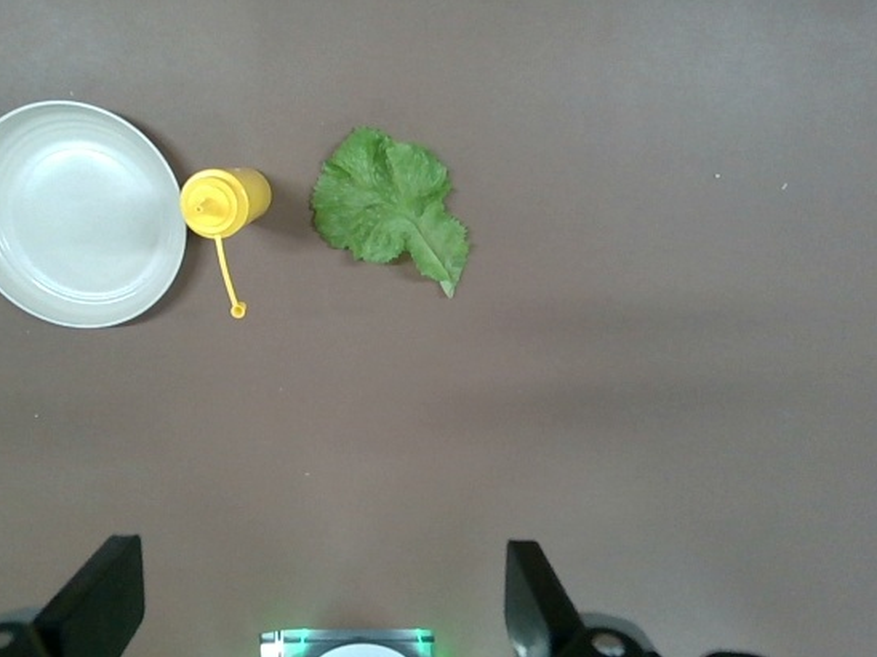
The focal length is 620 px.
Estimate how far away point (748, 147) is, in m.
0.555
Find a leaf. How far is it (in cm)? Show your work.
Pixel: (383, 189)
Endpoints: (321, 175), (466, 234)
Apparent span = √((466 − 321)² + (234 − 175)²) = 157 px
Real span ≈ 14.1 cm
Distance from the camera = focal length × real span ÷ apparent span = 620 × 14.1 ÷ 157 = 55.7 cm
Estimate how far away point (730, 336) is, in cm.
60.4
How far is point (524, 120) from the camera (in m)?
0.547
